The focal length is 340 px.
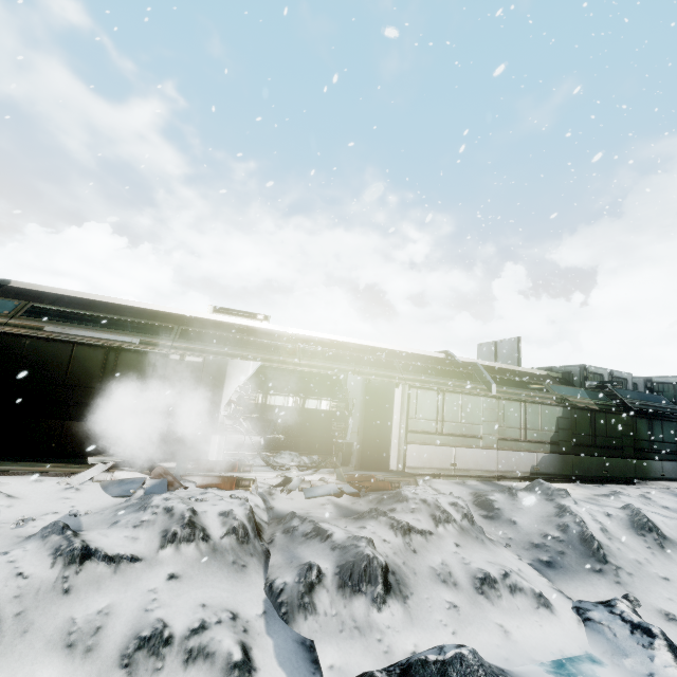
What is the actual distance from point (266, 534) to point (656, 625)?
21.5ft

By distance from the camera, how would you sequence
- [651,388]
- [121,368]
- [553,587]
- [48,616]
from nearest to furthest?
[48,616] < [553,587] < [121,368] < [651,388]

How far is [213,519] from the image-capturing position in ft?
17.2

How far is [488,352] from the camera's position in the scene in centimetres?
2269

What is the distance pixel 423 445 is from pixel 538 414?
513cm

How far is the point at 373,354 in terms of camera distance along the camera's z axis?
13.2 m

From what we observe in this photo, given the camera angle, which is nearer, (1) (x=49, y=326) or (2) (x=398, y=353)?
(1) (x=49, y=326)

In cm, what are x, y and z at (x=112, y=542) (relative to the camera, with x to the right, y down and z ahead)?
(-295, 266, 442)

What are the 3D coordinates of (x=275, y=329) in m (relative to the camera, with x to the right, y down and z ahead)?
(-2.40, -0.34, 12.88)

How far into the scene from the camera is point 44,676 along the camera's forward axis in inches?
122

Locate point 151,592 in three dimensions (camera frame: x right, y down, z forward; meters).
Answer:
(-2.20, 3.00, 4.00)

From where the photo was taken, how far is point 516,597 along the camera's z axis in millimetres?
5457

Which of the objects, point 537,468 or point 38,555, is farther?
point 537,468

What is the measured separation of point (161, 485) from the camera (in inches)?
271

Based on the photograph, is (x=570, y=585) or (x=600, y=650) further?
(x=570, y=585)

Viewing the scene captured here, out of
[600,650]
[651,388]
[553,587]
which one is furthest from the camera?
[651,388]

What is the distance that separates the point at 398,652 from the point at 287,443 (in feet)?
38.8

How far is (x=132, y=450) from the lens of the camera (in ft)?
26.7

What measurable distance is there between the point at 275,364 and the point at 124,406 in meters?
3.87

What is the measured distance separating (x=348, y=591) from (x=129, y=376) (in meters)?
6.91

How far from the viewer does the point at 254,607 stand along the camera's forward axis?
430cm

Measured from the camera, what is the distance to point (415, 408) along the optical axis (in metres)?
10.9

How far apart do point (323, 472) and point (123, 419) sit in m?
5.16
